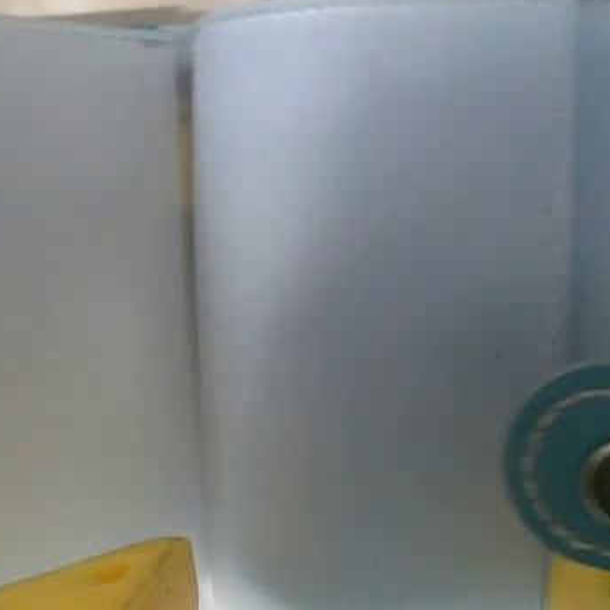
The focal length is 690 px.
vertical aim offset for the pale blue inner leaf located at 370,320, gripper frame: up: 36 millimetres
